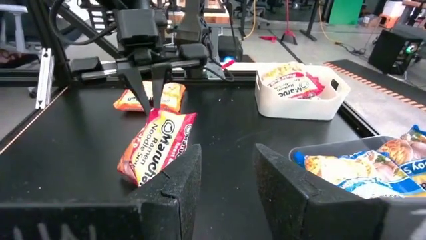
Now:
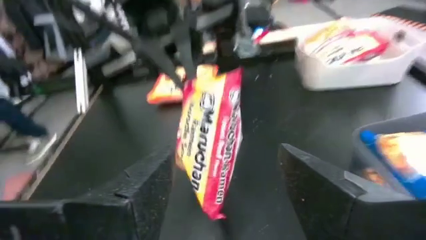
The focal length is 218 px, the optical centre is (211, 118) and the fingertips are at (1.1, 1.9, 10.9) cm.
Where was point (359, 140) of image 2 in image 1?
[293, 158]
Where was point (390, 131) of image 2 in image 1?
[314, 153]
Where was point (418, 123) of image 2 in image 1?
[337, 150]
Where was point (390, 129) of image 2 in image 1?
[314, 152]
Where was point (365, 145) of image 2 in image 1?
[296, 163]
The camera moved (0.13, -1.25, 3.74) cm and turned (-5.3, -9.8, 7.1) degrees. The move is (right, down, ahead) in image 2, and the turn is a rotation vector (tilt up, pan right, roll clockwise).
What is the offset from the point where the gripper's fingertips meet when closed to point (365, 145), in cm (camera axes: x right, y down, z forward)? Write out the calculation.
Same point in image 1: (296, 163)
Lens distortion: small
Without the rotation = (296, 163) rotated by (5.3, 9.8, -7.1) degrees = (345, 131)
Shift in x = 345 - 365 = -20 px
Pixels from centre = 345 - 211 = 134 px
Depth = (focal length * move right - pixels from centre * move ahead) / shift = (218 * 0.13 - 134 * 3.74) / (-20) = (28.34 - 501.16) / (-20) = -472.82 / (-20) = 23.6 cm
Right of the camera = (x - centre x) * depth / focal length = (365 - 211) * 23.6 / 218 = 16.7 cm
Down from the camera = (y - centre y) * depth / focal length = (145 - 118) * 23.6 / 218 = 2.9 cm
From the fingertips = (right, down, depth) - fingertips = (16.7, 2.9, 23.6) - (1.1, 1.9, 10.9) = (15.6, 1.0, 12.7) cm
Between the fingers? no
